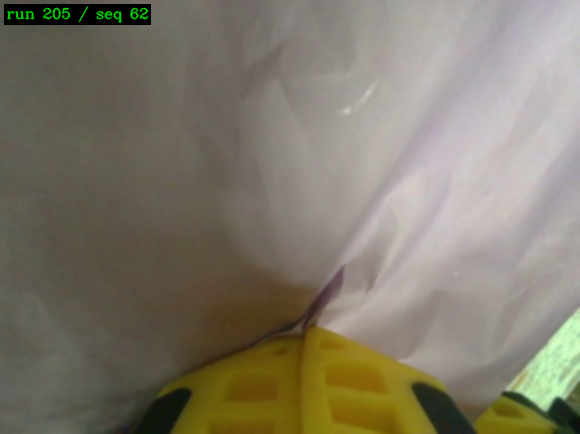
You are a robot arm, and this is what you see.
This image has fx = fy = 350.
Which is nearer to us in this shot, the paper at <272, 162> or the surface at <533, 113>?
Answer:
paper at <272, 162>
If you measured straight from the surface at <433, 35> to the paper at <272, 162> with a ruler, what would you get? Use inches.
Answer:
1.7
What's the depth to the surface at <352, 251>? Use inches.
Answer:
3.3
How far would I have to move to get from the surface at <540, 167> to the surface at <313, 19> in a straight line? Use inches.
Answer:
4.4
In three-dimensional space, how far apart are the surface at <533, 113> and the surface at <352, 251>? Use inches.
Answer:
3.0
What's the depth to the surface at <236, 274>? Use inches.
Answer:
2.7
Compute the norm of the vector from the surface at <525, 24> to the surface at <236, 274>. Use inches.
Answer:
3.6
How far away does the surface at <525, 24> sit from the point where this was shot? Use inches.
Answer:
3.4
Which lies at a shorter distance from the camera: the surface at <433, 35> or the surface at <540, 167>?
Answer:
surface at <433, 35>
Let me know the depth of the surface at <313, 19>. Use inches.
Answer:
2.2
